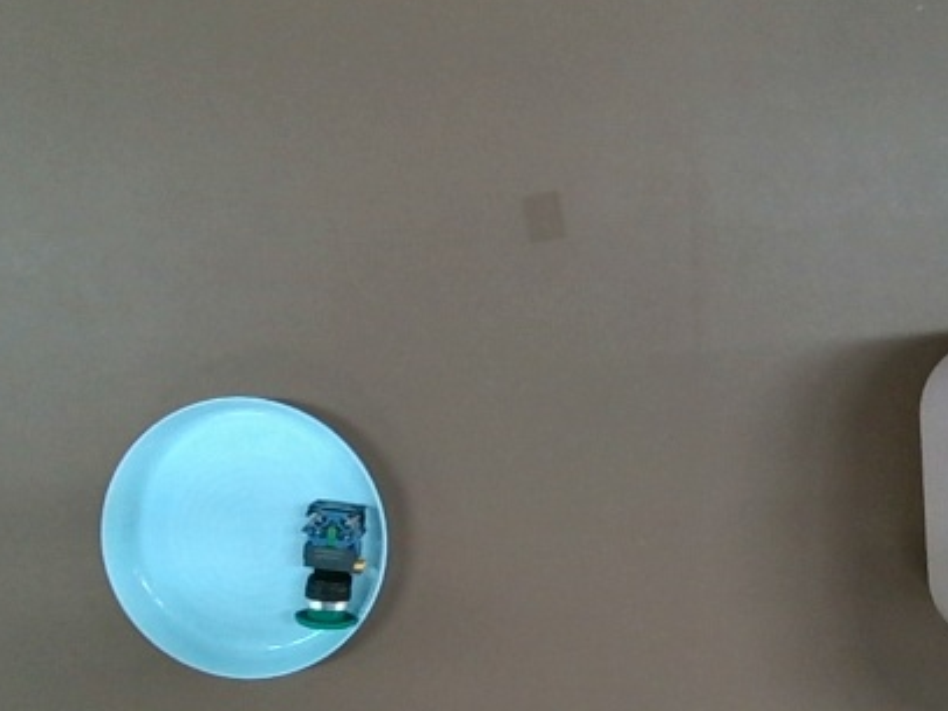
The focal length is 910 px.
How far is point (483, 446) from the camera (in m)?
0.587
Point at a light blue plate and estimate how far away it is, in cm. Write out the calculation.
Location: (213, 495)
Opposite edges: (101, 538), (387, 538)
Size in the image = 387 - 101 = 286 px
Real size ≈ 18.5 cm
Depth = focal length × real size / size in the image = 910 × 18.5 / 286 = 58.9 cm
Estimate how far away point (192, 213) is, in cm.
57.5
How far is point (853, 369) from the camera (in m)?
0.577
